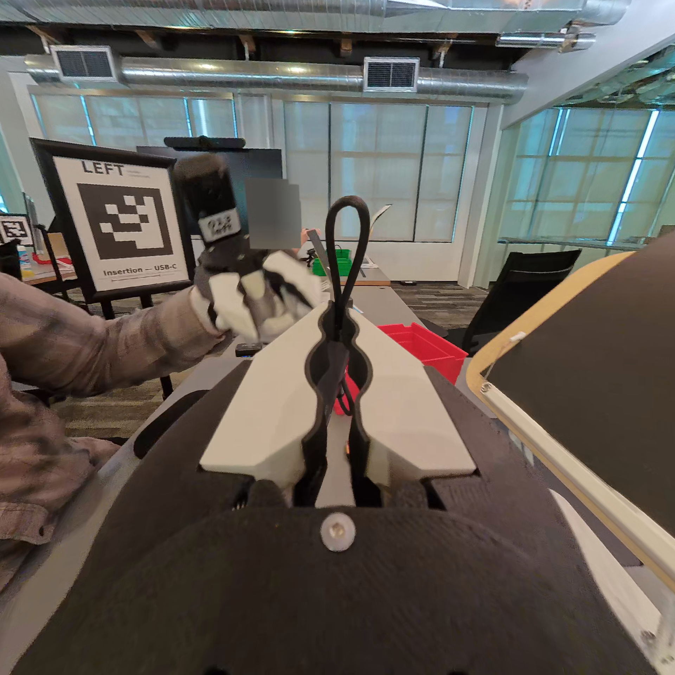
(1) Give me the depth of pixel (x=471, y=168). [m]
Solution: Roughly 4.68 m.
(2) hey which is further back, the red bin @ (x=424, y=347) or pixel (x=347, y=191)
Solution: Pixel (x=347, y=191).
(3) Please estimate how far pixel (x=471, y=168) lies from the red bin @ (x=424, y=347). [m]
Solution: Roughly 5.26 m.
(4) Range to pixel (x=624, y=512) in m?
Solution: Roughly 0.18 m.
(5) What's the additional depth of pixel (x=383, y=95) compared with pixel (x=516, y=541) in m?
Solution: Roughly 3.66 m.
